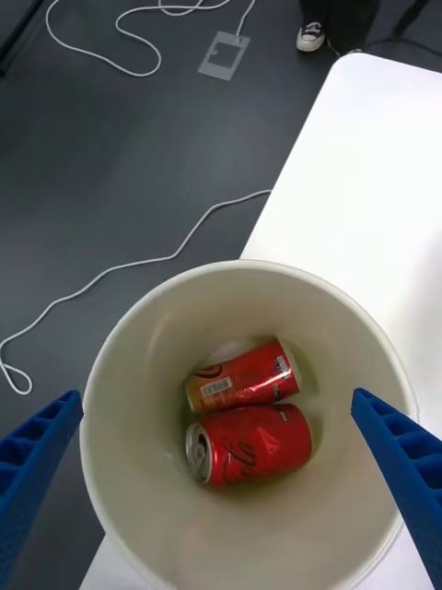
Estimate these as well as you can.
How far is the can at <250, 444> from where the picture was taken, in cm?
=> 32.0 centimeters
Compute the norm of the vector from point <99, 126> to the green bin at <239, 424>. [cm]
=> 162.0 centimeters
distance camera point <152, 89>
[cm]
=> 162.9 centimeters
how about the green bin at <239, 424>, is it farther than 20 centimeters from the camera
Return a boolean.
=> True
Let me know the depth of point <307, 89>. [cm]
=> 155.6 centimeters
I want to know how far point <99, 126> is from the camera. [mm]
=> 1586 millimeters
